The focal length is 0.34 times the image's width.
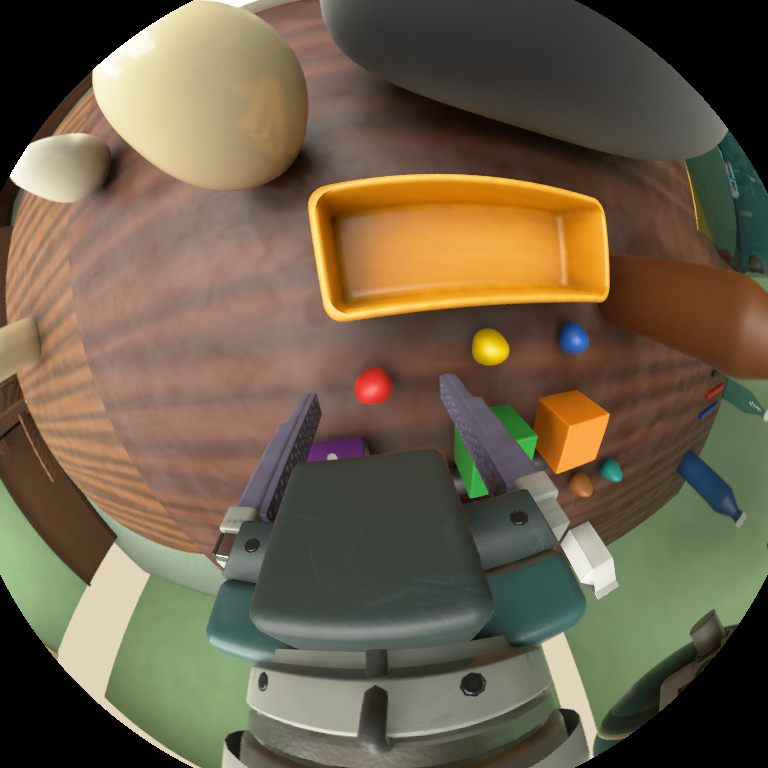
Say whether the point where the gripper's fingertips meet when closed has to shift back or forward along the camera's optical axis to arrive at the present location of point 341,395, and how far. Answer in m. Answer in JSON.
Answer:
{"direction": "forward", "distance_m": 0.023}

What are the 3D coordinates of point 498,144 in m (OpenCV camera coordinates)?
(0.084, -0.176, 0.118)

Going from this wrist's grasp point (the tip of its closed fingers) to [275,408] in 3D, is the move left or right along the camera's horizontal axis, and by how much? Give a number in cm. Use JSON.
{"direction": "left", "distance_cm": 8.4}

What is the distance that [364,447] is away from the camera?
0.631 feet

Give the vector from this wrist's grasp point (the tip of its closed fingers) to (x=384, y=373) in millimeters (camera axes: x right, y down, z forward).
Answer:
(4, -14, 2)

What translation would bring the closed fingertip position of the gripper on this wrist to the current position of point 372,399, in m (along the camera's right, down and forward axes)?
(-0.004, 0.003, -0.003)

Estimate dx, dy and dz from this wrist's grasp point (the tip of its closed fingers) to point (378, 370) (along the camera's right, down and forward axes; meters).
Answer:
(0.000, -0.016, 0.002)

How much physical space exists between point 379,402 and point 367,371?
0.022 metres

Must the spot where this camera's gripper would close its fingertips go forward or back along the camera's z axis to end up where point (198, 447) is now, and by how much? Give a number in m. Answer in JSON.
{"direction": "forward", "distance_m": 0.040}

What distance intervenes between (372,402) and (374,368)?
23mm

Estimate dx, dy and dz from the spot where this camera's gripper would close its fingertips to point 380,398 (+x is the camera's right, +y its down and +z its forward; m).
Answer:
(0.001, 0.002, -0.002)

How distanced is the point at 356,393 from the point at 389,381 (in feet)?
0.076

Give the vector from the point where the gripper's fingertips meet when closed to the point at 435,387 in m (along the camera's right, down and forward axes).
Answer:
(0.042, -0.005, 0.024)

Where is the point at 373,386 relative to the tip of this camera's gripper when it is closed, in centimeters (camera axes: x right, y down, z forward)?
(-0.3, -0.6, -0.5)

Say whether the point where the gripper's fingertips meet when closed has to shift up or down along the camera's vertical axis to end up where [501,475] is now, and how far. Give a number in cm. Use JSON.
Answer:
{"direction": "down", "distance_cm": 2.4}

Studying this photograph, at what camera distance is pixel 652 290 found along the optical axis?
10.0 cm

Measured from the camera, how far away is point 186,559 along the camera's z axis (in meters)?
1.729

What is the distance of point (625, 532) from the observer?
0.390m

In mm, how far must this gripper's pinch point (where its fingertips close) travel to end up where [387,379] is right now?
12

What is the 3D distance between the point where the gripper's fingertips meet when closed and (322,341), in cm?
5.5
